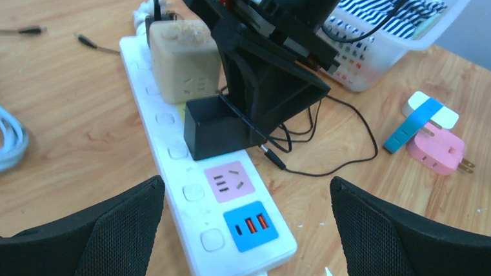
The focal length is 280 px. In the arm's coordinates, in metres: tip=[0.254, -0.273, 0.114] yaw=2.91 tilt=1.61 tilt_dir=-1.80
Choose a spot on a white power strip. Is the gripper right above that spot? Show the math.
White power strip: pixel (237, 240)
Spot straight below the gripper: (231, 238)
Error right in the image ≈ 0.004 m
Error up in the image ≈ -0.001 m
Image right, in the arm's axes = (cos(yaw), sin(yaw)) = (cos(2.91), sin(2.91)) = (-0.973, 0.230)
Image up, in the arm's axes = (-sin(yaw), cos(yaw)) = (-0.230, -0.973)
Move = error right × image right + error up × image up = 0.004 × (-0.973, 0.230) + (-0.001) × (-0.230, -0.973) = (-0.004, 0.002) m
Goal = tip + move = (0.254, -0.273) + (-0.004, 0.002) = (0.250, -0.271) m
Distance to move = √((-0.004)² + 0.002²) = 0.004 m
Lined up (within 0.02 m)? 0.004 < 0.02, so yes
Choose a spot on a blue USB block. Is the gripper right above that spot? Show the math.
Blue USB block: pixel (251, 226)
Spot straight below the gripper: (231, 238)
Error right in the image ≈ 0.015 m
Error up in the image ≈ 0.012 m
Image right, in the arm's axes = (cos(yaw), sin(yaw)) = (cos(2.91), sin(2.91)) = (-0.973, 0.230)
Image up, in the arm's axes = (-sin(yaw), cos(yaw)) = (-0.230, -0.973)
Move = error right × image right + error up × image up = 0.015 × (-0.973, 0.230) + 0.012 × (-0.230, -0.973) = (-0.017, -0.008) m
Goal = tip + move = (0.254, -0.273) + (-0.017, -0.008) = (0.237, -0.281) m
Distance to move = √((-0.017)² + (-0.008)²) = 0.019 m
Lined up (within 0.02 m)? 0.019 < 0.02, so yes
